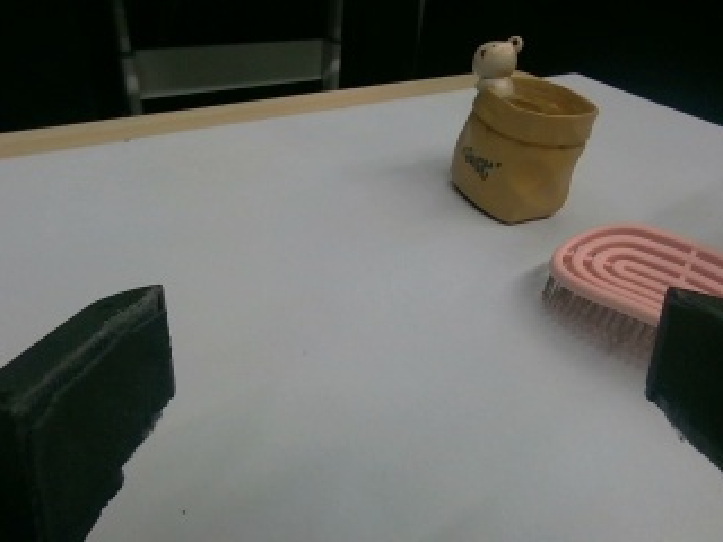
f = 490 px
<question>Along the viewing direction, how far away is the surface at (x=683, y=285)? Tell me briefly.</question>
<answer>Around 23.7 cm.</answer>
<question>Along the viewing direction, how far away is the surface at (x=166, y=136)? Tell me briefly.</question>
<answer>Around 38.5 cm.</answer>
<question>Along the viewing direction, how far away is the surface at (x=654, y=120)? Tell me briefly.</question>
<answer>Around 54.6 cm.</answer>
